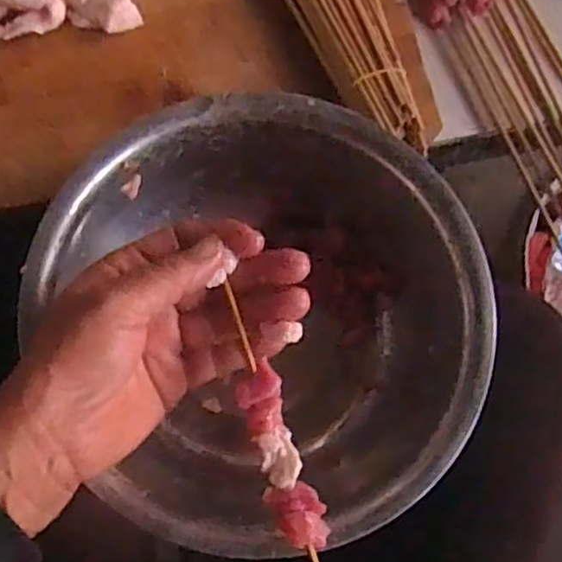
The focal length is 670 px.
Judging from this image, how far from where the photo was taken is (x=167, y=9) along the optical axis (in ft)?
1.34

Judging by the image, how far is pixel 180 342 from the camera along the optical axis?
12.14 inches

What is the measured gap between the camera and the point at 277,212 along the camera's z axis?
411 mm

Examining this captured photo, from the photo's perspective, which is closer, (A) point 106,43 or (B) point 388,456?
(B) point 388,456

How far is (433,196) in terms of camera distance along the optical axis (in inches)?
13.84

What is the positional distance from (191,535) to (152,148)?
0.20 meters

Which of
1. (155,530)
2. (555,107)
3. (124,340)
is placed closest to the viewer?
(124,340)

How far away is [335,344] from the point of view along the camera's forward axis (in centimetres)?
40.8

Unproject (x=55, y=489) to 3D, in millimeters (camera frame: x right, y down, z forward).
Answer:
(-92, 85, 261)

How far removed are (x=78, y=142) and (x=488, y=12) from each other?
26.7cm

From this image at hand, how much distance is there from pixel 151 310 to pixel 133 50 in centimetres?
20.0

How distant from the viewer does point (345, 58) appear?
39.0cm

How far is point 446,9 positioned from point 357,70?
0.10 metres

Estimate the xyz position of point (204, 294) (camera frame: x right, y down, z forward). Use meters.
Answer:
(-0.035, 0.006, 0.306)

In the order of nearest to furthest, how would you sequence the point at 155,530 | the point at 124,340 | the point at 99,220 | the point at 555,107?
1. the point at 124,340
2. the point at 155,530
3. the point at 99,220
4. the point at 555,107

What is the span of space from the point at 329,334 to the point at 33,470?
205mm

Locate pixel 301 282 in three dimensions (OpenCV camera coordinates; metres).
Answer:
(0.009, 0.001, 0.292)

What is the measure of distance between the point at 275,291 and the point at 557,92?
0.26 meters

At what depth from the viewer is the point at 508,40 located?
44.0 cm

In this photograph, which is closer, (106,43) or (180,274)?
(180,274)

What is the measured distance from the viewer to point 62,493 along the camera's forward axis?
265 millimetres

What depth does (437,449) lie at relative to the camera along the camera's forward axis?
0.32 m
